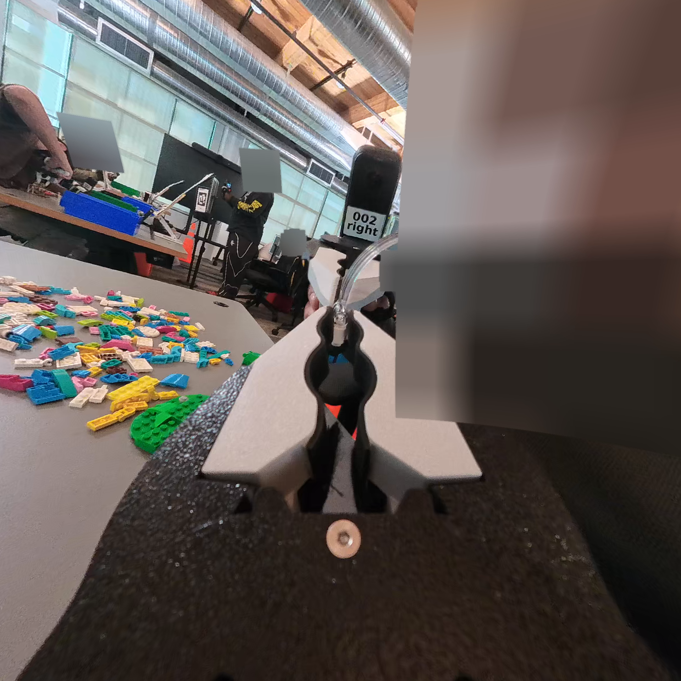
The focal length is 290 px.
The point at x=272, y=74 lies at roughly 384.2 centimetres from the camera.
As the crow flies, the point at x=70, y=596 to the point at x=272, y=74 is 529.6 centimetres.
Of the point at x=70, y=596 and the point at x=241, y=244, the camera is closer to the point at x=70, y=596.
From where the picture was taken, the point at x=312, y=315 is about 12.3 centimetres away.
